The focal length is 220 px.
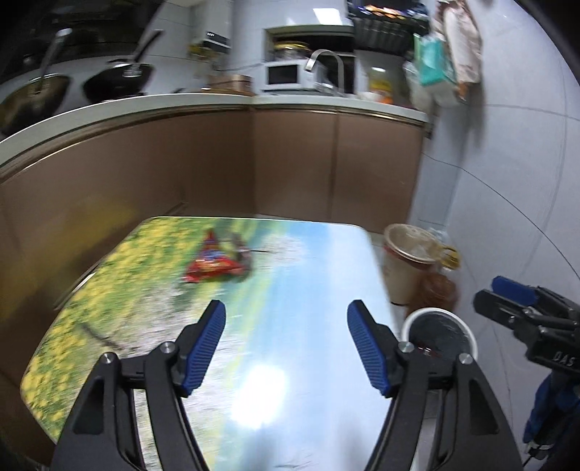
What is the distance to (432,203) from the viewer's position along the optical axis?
0.856m

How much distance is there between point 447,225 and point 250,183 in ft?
3.484

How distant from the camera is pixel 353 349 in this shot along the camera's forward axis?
0.823 feet

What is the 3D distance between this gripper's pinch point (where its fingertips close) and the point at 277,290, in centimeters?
21.3

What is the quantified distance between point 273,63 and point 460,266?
1736mm

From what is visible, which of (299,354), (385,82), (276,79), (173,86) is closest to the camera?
(299,354)

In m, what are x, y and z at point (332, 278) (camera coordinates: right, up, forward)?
(0.077, -0.057, 0.363)

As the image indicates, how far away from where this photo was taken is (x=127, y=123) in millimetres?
402

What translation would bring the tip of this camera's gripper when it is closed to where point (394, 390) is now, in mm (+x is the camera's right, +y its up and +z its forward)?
(38, -16, -72)

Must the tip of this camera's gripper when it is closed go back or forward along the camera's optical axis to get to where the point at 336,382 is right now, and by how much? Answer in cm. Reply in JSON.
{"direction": "forward", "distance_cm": 8.3}

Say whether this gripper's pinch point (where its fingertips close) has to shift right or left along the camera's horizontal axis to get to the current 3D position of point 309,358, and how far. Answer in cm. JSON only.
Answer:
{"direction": "right", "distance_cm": 2.8}

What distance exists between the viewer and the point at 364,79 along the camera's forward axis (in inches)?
45.50

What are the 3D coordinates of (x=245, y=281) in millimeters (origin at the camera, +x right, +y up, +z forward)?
(-68, -61, 357)

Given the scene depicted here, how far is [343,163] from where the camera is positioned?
1062mm

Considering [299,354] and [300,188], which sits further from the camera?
[300,188]

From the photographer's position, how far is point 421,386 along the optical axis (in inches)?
2.00

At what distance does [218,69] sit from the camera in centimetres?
133.6

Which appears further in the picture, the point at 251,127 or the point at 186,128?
the point at 251,127

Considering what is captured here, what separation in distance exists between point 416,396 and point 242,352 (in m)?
0.238

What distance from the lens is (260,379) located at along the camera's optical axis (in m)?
0.218

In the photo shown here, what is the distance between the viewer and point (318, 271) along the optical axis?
0.377 m

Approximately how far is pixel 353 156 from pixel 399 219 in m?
0.432

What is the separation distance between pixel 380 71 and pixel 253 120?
98.3 centimetres

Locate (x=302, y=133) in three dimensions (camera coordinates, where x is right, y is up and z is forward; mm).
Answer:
(77, 568, 1039)

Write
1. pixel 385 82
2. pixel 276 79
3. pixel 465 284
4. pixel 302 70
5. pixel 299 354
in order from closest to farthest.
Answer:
1. pixel 299 354
2. pixel 465 284
3. pixel 385 82
4. pixel 302 70
5. pixel 276 79

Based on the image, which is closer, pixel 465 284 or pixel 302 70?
pixel 465 284

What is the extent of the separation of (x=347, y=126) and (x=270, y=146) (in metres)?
0.423
